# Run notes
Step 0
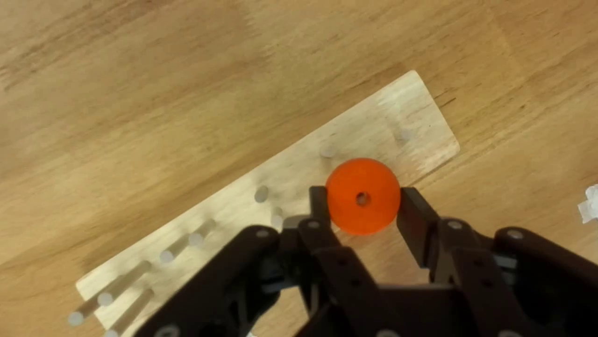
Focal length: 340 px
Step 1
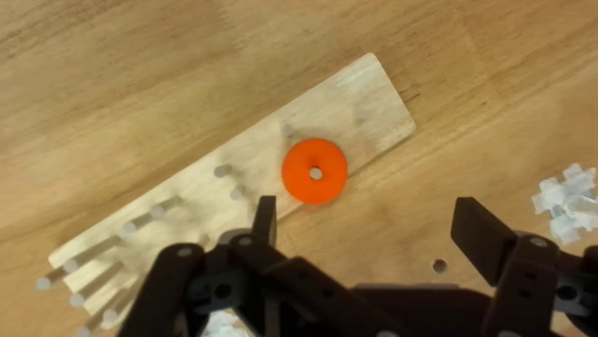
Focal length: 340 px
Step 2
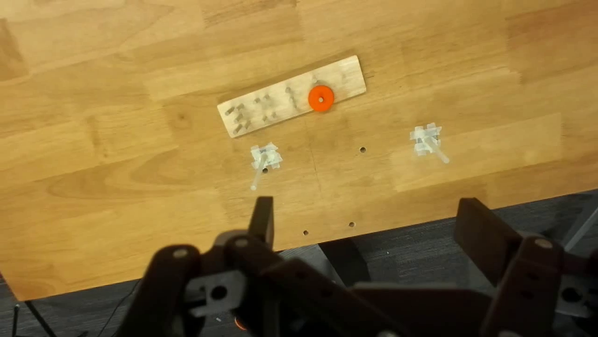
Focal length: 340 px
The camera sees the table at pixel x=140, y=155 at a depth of 545 millimetres.
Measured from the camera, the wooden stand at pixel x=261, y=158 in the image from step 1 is 196 millimetres away.
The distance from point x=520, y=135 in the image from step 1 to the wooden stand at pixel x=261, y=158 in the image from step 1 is 170 millimetres.
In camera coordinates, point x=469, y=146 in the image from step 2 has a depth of 542 millimetres.
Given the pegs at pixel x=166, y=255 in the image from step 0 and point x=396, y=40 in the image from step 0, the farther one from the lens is point x=396, y=40 in the image from step 0.
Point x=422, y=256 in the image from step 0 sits 139 millimetres from the camera.
